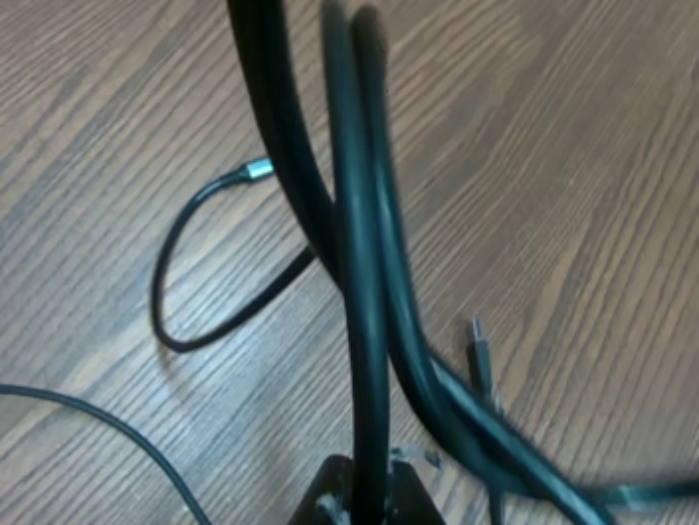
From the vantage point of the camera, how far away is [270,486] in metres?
0.312

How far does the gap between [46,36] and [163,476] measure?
0.254 m

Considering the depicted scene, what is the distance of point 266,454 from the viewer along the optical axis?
317 mm

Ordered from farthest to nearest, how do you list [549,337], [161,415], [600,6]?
[600,6] > [549,337] > [161,415]

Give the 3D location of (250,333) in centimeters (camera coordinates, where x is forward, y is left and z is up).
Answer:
(33.5, 5.1, -3.7)

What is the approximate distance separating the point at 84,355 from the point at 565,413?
9.90 inches

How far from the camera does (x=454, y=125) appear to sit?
0.396m

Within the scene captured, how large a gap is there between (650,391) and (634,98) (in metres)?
0.198

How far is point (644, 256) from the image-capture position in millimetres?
387

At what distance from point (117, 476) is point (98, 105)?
19.9cm

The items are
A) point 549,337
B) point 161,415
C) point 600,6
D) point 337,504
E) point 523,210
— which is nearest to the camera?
point 337,504

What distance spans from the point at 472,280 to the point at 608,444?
11.6 cm

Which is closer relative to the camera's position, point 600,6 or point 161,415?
point 161,415

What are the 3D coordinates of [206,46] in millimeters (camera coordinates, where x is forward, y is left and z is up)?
(388, 85, 129)

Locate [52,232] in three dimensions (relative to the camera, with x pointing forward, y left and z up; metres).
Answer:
(0.336, 0.152, 0.015)

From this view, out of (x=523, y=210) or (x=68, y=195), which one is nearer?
(x=68, y=195)

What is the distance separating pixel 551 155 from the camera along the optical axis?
40.1cm

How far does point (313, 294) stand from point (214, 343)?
57 millimetres

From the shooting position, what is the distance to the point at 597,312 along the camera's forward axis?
370 millimetres

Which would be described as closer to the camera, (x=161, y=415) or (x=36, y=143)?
(x=161, y=415)

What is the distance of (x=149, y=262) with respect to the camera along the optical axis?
0.339m

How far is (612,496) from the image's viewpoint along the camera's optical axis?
1.102ft

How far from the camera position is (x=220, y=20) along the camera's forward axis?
0.395m
